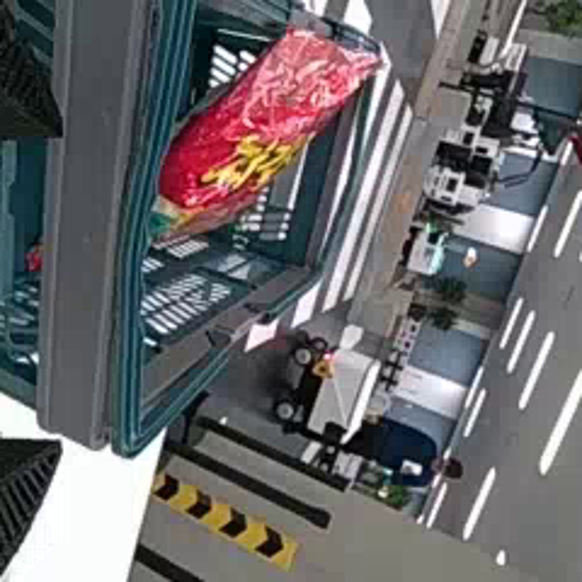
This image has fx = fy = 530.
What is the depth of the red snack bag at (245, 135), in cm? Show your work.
True size ≈ 15.9 cm
Edge pixels: (155, 235), (331, 41)
Apparent size = √((331 - 155)² + (235 - 41)²) = 262 px
Distance from the camera = focal length × true size / apparent size = 530 × 15.9 / 262 = 32.2 cm
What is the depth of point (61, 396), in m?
0.224
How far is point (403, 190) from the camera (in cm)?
688.5
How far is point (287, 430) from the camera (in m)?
5.158
